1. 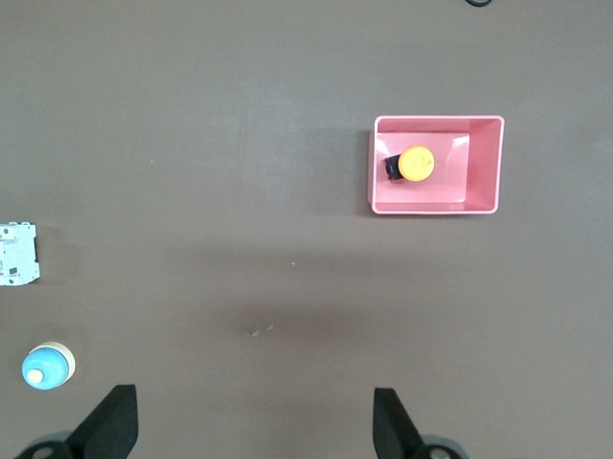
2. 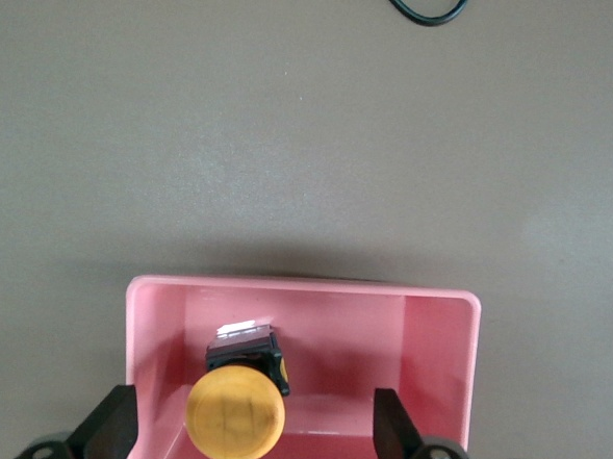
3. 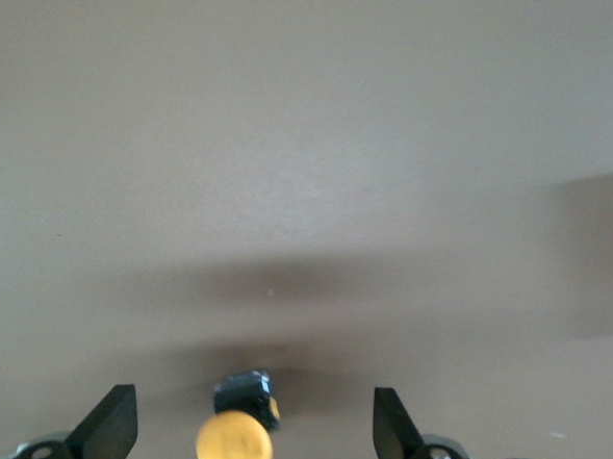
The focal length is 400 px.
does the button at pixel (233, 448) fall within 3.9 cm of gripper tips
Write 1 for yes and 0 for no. 0
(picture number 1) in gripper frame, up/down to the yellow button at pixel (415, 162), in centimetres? up by 12.4 cm
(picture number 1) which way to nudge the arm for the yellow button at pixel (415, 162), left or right right
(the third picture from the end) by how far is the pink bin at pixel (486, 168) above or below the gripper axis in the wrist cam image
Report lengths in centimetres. up by 12.1 cm
